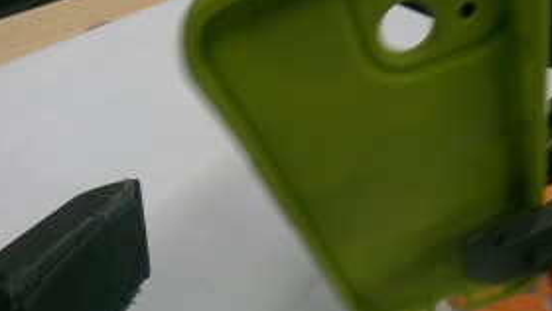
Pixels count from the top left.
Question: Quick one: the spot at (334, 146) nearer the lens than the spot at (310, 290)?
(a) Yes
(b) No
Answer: a

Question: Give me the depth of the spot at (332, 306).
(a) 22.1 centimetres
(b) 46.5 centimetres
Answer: a

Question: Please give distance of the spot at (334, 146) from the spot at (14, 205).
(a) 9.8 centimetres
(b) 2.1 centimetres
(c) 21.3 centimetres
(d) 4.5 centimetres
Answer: c

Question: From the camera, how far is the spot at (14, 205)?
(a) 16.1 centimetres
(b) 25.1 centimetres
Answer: b

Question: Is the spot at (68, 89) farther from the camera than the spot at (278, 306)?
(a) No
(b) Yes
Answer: b

